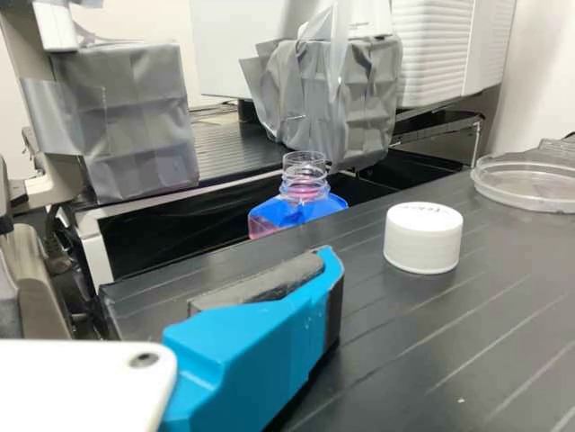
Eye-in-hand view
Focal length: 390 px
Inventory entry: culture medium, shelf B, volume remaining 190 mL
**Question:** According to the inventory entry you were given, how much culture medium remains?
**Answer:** 190 mL

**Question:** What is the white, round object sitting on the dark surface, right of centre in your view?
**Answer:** A white screw cap

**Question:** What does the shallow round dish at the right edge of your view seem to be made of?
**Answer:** It seems to be made of clear plastic or glass.

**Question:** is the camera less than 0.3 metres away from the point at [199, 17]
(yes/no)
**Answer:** no

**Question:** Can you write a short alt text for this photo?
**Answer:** A blue and black gripper finger reaches over a dark grooved surface in what looks like a lab, with various containers and equipment around it.

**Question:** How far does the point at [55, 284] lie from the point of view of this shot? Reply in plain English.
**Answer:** Depth: 0.331 metres.

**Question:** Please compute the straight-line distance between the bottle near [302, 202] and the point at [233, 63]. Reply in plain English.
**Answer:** About 0.371 metres, straight-line.

